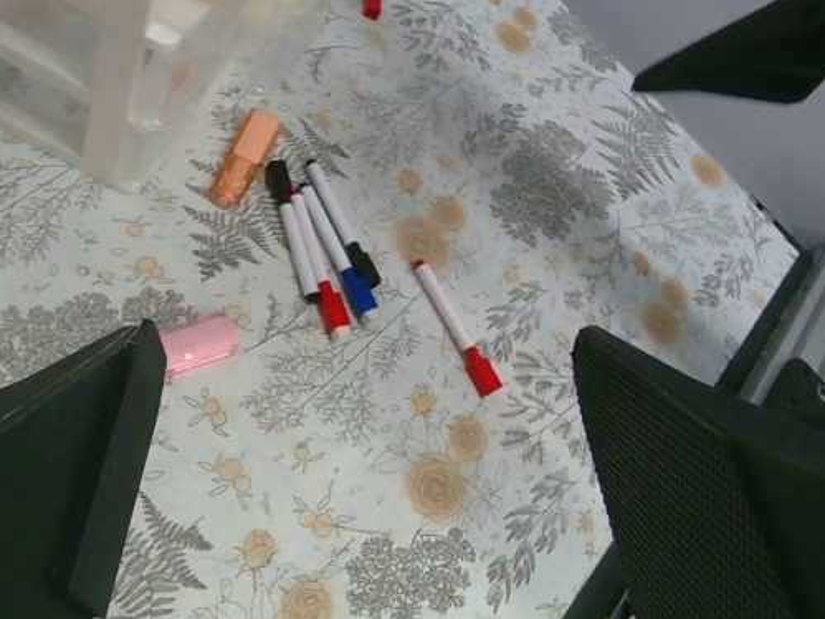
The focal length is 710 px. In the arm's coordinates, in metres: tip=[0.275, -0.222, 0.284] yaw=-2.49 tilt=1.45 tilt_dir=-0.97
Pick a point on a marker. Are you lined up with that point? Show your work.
Marker: pixel (485, 378)
Where the gripper would land if lowered vertically: (162, 545)
Offset right in the image ≈ 0.193 m
Offset up in the image ≈ 0.116 m
Image right, in the arm's axes = (cos(yaw), sin(yaw)) = (cos(-2.49), sin(-2.49)) = (-0.795, -0.606)
Image up, in the arm's axes = (-sin(yaw), cos(yaw)) = (0.606, -0.795)
Move = offset right × image right + offset up × image up = 0.193 × (-0.795, -0.606) + 0.116 × (0.606, -0.795) = (-0.083, -0.209) m
Target = tip + move = (0.275, -0.222) + (-0.083, -0.209) = (0.192, -0.431) m
Length of the move = √((-0.083)² + (-0.209)²) = 0.225 m
Lined up (within 0.02 m)? 0.225 ≥ 0.02, so no
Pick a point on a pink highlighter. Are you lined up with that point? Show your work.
Pink highlighter: pixel (202, 343)
Where the gripper would land if lowered vertically: (162, 545)
Offset right in the image ≈ 0.003 m
Offset up in the image ≈ 0.107 m
Image right, in the arm's axes = (cos(yaw), sin(yaw)) = (cos(-2.49), sin(-2.49)) = (-0.795, -0.606)
Image up, in the arm's axes = (-sin(yaw), cos(yaw)) = (0.606, -0.795)
Move = offset right × image right + offset up × image up = 0.003 × (-0.795, -0.606) + 0.107 × (0.606, -0.795) = (0.062, -0.087) m
Target = tip + move = (0.275, -0.222) + (0.062, -0.087) = (0.337, -0.309) m
Length of the move = √(0.062² + (-0.087)²) = 0.107 m
Lined up (within 0.02 m)? 0.107 ≥ 0.02, so no
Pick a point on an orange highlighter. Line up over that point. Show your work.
Orange highlighter: pixel (260, 129)
Where the gripper would land if lowered vertically: (162, 545)
Offset right in the image ≈ 0.023 m
Offset up in the image ≈ 0.271 m
Image right, in the arm's axes = (cos(yaw), sin(yaw)) = (cos(-2.49), sin(-2.49)) = (-0.795, -0.606)
Image up, in the arm's axes = (-sin(yaw), cos(yaw)) = (0.606, -0.795)
Move = offset right × image right + offset up × image up = 0.023 × (-0.795, -0.606) + 0.271 × (0.606, -0.795) = (0.146, -0.229) m
Target = tip + move = (0.275, -0.222) + (0.146, -0.229) = (0.421, -0.451) m
Length of the move = √(0.146² + (-0.229)²) = 0.272 m
Lined up to begin with (within 0.02 m)? 0.272 ≥ 0.02, so no
